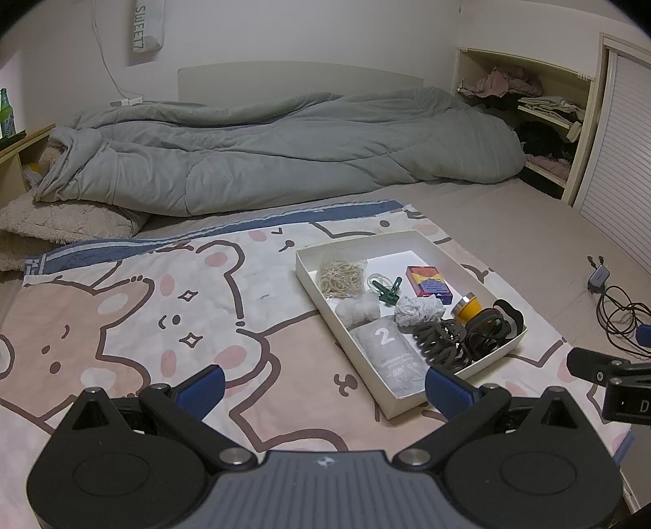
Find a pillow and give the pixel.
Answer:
(61, 224)

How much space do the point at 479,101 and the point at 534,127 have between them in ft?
1.113

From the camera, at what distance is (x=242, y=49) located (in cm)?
89.3

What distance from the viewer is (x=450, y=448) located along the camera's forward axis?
0.205 feet

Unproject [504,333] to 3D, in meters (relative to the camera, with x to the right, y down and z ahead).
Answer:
(0.260, 0.053, 0.384)

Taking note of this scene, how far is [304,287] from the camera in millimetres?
515

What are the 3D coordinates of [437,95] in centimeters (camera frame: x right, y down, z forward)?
(53.2, -95.4, 113.4)

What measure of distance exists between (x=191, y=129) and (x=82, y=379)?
2.628ft

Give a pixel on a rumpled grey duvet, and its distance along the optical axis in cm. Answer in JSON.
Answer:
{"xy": [265, 151], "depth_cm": 77.6}

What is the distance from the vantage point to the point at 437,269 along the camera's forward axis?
562 millimetres

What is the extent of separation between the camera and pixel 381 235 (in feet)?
1.945

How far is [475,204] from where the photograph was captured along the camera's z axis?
89.7 centimetres

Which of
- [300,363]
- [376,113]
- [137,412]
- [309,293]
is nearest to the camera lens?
[137,412]

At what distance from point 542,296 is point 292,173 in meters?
0.705

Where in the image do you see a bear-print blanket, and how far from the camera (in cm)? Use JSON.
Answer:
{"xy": [143, 309], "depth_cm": 46.1}

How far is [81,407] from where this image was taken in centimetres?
6.7

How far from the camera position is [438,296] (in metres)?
0.501

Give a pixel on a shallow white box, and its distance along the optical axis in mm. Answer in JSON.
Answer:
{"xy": [309, 281], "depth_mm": 478}

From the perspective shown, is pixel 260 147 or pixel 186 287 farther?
pixel 260 147

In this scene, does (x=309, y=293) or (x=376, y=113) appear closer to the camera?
(x=309, y=293)

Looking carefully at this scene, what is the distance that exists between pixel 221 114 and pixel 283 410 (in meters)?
0.956

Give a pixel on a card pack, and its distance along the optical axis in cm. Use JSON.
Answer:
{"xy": [429, 283], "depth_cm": 52.4}
